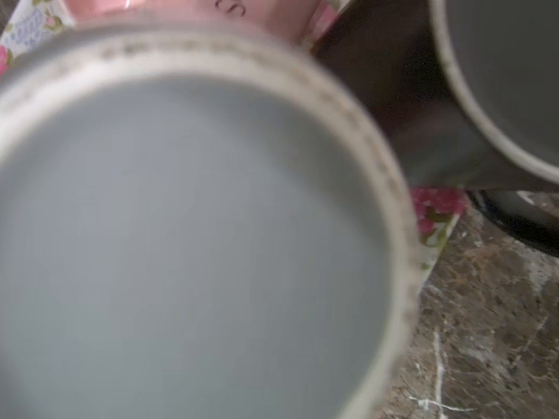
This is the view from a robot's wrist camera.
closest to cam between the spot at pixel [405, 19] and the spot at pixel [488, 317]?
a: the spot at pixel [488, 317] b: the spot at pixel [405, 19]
b

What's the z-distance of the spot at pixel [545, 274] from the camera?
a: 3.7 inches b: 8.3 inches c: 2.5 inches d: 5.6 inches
b

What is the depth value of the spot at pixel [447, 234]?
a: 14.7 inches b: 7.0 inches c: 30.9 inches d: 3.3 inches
b

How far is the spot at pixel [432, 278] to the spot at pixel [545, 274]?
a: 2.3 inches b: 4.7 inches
a

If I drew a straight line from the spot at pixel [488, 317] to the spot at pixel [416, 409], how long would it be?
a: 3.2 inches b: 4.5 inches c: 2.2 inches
c

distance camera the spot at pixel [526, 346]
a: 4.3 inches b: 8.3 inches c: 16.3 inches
b

